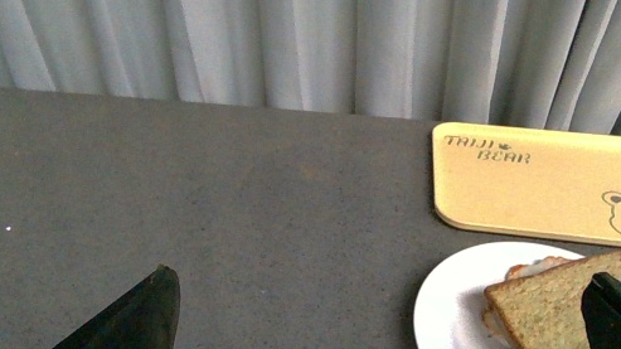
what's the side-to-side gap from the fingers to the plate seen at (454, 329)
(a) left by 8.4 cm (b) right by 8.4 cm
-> b
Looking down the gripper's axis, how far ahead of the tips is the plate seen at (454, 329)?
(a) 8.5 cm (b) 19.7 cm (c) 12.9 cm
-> b
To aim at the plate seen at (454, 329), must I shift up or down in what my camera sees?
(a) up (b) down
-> b
